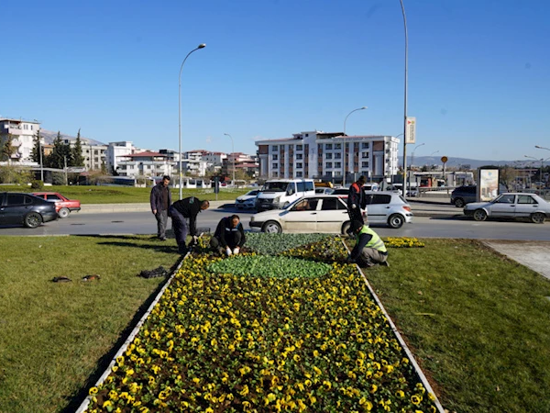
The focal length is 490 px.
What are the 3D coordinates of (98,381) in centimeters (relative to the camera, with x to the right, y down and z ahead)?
(-179, 177, 491)

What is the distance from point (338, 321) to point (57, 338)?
3.84m

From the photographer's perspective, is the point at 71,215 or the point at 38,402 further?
the point at 71,215

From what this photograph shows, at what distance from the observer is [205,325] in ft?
21.9

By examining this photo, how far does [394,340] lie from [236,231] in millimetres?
6097

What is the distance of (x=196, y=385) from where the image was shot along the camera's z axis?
4977 millimetres

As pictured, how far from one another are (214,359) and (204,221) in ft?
60.7

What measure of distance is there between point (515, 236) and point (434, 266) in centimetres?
866

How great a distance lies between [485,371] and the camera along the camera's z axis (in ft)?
18.8

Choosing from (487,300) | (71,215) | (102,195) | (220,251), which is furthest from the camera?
(102,195)

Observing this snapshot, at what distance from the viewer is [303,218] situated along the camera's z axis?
1732cm

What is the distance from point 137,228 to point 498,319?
52.1ft

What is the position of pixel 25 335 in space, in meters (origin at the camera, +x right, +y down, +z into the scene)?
(-3.29, 1.70, 6.33)

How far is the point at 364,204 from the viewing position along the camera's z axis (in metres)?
16.7

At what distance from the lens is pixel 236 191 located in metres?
62.7

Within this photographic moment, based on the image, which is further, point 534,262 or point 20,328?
point 534,262

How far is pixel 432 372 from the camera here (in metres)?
5.70

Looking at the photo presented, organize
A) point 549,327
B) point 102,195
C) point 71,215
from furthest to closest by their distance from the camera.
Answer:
1. point 102,195
2. point 71,215
3. point 549,327

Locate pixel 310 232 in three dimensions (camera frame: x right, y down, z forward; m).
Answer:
(1.21, 0.91, 17.22)

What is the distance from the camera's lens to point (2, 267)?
34.5 feet

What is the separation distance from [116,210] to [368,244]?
81.7 ft

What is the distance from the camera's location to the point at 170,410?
447 centimetres

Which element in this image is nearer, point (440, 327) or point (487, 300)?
point (440, 327)
